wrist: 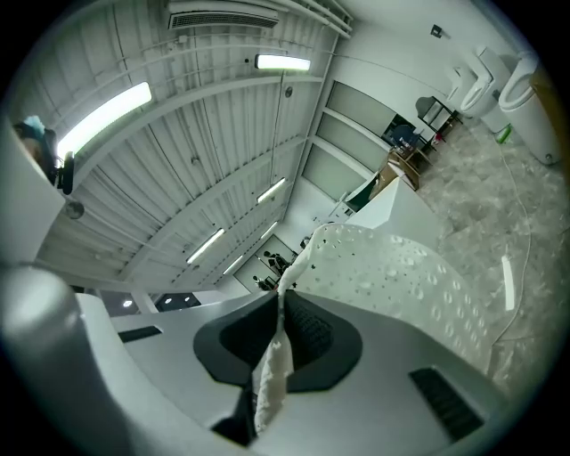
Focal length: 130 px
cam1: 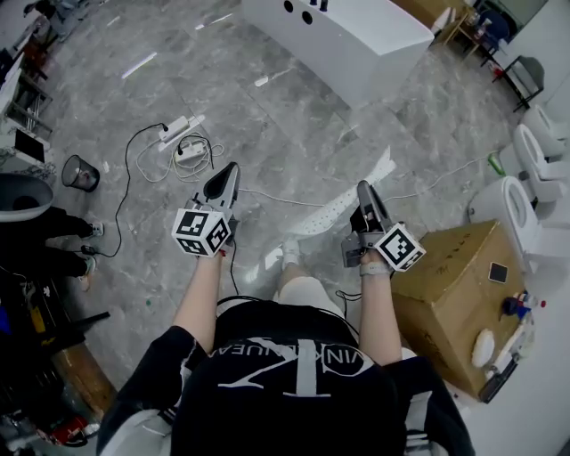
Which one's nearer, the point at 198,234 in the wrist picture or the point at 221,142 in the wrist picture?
point at 221,142 in the wrist picture
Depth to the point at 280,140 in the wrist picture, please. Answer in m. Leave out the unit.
3.12
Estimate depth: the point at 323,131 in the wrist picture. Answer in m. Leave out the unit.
3.42
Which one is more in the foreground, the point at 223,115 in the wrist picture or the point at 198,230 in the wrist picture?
point at 223,115 in the wrist picture
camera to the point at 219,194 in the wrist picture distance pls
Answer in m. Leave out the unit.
2.51
